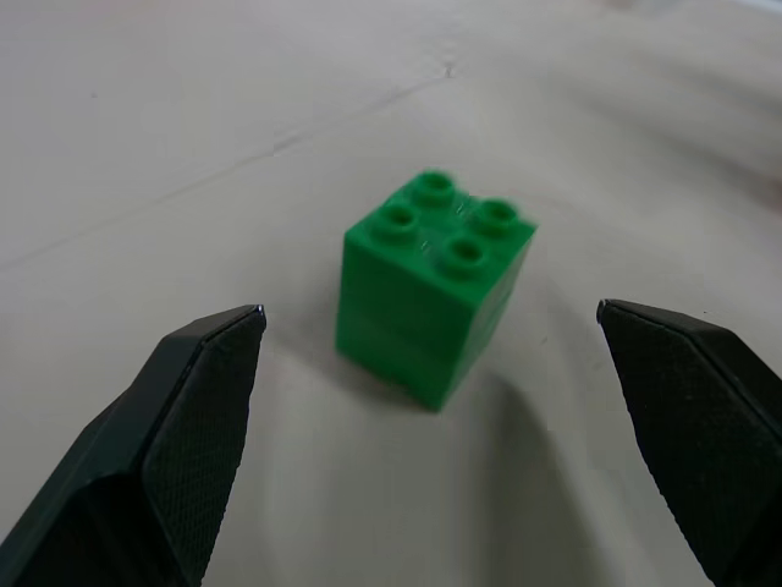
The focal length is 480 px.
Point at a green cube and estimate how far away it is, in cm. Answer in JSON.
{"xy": [433, 262], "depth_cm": 10.2}
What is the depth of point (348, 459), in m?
0.112
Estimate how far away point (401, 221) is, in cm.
11.0
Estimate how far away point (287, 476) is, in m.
0.107
